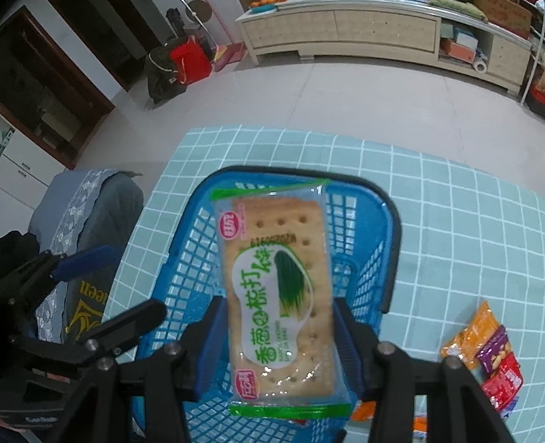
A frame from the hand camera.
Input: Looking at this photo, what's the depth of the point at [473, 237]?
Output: approximately 22 cm
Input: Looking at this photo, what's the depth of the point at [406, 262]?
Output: approximately 24 cm
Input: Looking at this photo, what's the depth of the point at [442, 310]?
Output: approximately 21 cm
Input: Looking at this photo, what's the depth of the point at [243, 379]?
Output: approximately 10 cm
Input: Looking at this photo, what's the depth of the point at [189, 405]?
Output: approximately 19 cm
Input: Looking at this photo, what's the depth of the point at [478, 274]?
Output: approximately 20 cm
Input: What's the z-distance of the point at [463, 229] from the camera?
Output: approximately 23 cm
